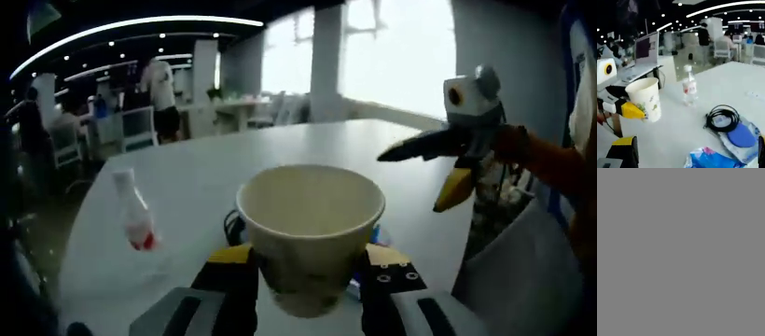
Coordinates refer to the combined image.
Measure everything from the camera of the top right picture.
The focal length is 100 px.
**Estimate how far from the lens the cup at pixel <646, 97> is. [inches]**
About 7.1 in

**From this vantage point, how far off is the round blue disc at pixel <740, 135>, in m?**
About 0.244 m

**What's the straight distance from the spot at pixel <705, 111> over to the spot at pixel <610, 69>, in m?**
About 0.363 m

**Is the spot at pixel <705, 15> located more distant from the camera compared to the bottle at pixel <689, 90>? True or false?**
True

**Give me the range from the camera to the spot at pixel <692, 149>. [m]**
About 0.257 m

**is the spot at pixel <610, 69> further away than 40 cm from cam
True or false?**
False

